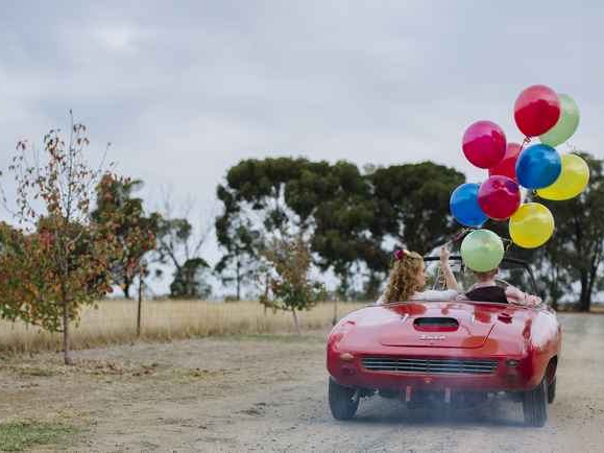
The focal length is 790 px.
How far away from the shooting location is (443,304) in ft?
22.6

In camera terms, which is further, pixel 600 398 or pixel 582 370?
pixel 582 370

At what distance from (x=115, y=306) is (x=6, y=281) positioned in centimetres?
935

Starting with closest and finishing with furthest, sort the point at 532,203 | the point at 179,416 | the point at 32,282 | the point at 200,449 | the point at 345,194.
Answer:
the point at 200,449, the point at 179,416, the point at 532,203, the point at 32,282, the point at 345,194

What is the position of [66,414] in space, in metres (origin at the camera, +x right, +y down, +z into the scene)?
(-2.15, 1.72, 7.13)

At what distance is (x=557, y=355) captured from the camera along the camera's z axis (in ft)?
25.0

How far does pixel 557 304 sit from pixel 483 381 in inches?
2266

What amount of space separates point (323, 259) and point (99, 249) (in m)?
36.0

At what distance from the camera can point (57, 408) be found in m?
7.61

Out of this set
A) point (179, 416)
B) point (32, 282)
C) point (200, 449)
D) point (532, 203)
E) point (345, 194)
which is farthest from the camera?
point (345, 194)

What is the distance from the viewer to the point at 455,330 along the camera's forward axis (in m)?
6.24

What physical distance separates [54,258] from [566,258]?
174 ft

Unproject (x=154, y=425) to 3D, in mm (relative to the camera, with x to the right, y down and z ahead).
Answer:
(-1247, 1685, 6643)

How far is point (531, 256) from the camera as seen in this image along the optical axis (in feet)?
193

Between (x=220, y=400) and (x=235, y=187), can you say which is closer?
(x=220, y=400)

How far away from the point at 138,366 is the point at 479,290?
6.45m

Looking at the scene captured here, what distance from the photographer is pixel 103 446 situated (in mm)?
5655

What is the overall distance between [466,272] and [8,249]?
6.89 m

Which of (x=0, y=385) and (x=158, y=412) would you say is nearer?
(x=158, y=412)

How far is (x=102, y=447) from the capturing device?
5.62 metres

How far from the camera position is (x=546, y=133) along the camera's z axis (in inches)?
336

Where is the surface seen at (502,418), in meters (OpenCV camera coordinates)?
(1.79, 1.71, 7.10)

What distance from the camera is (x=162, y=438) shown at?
19.7ft
